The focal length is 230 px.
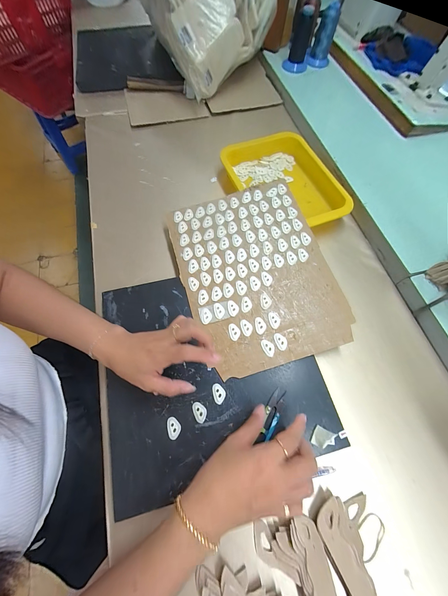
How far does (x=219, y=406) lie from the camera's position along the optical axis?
320 millimetres

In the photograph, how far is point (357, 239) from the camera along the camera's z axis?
0.470 metres

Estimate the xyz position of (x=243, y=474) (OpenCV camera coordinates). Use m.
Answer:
(0.019, 0.174, 0.229)

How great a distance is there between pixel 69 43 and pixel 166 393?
4.528 ft

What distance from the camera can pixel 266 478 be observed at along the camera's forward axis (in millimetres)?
228

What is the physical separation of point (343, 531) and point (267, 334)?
0.807 feet

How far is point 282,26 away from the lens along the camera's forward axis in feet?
2.153

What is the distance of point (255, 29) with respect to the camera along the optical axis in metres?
0.568

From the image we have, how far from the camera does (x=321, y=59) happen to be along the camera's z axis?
0.653 m

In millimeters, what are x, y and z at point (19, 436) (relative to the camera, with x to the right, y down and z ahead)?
(-174, 119, 194)

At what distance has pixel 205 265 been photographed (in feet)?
1.303

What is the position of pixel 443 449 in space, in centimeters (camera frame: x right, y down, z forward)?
(30.6, 21.2, 33.0)

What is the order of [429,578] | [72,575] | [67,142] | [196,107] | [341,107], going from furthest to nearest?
1. [67,142]
2. [341,107]
3. [196,107]
4. [72,575]
5. [429,578]

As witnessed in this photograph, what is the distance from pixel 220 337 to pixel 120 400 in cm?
16.3

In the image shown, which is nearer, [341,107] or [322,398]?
[322,398]

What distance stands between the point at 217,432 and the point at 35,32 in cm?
153.5

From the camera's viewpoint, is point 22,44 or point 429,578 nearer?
point 429,578

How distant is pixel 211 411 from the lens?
318mm

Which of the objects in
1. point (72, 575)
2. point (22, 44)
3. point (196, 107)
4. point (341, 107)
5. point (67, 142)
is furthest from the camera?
point (67, 142)

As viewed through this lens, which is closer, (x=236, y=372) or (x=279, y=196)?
(x=236, y=372)

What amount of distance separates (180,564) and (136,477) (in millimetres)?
103

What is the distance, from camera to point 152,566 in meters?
0.205

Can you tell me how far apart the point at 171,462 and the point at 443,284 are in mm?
502
